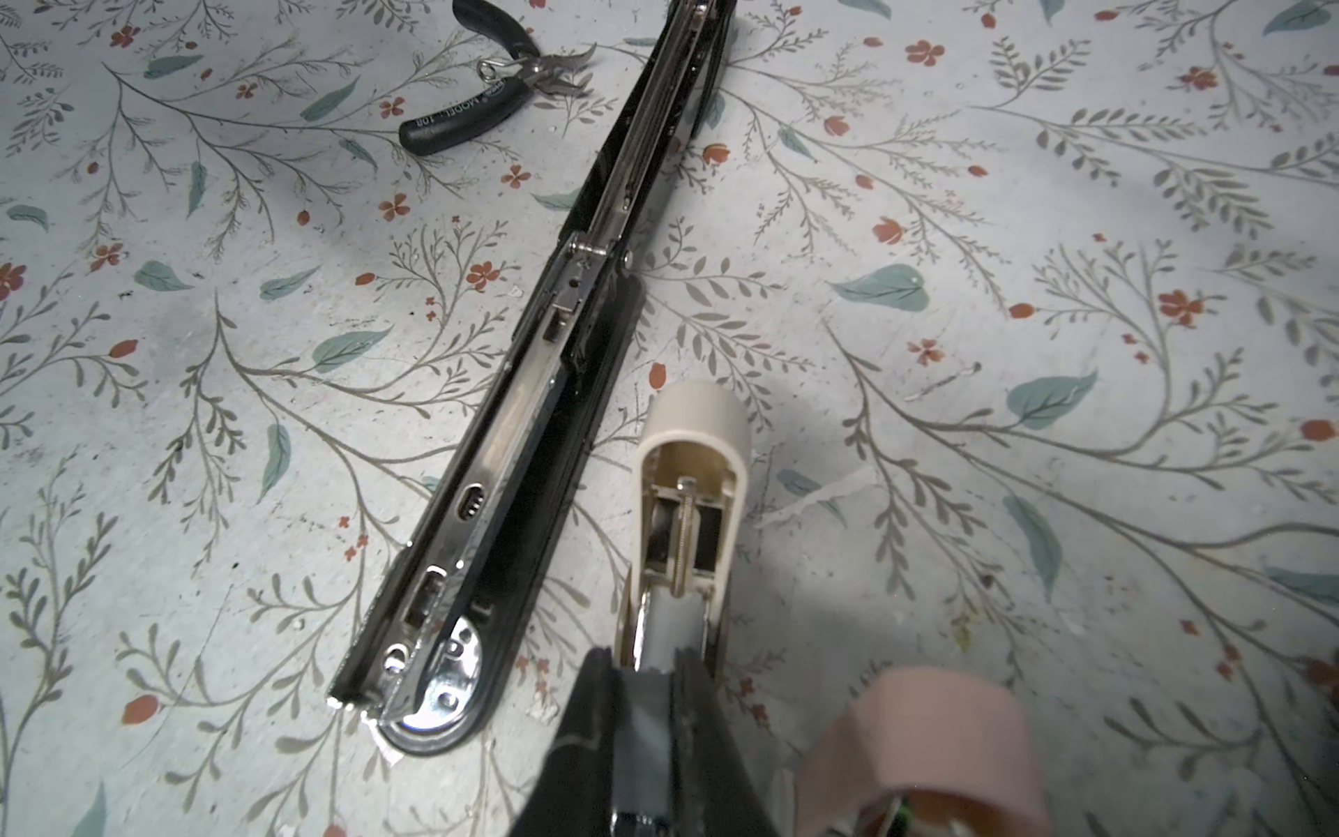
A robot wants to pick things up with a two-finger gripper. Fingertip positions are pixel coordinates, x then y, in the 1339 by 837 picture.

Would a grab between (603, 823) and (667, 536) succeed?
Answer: No

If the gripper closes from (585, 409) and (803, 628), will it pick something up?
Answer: Yes

